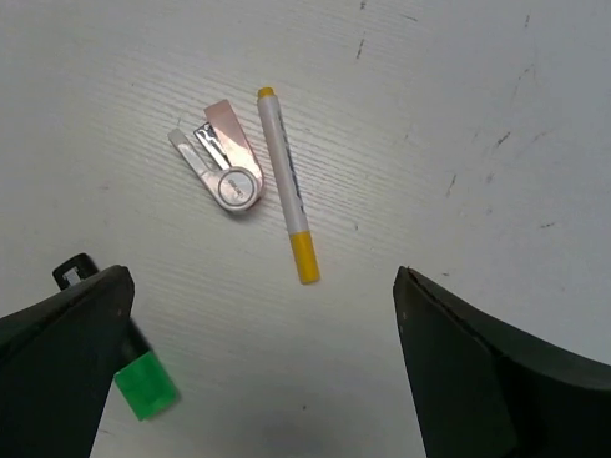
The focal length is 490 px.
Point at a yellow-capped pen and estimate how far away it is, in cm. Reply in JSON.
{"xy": [276, 136], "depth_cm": 30.1}
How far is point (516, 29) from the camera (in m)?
0.31
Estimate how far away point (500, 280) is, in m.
0.30
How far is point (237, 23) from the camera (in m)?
0.31
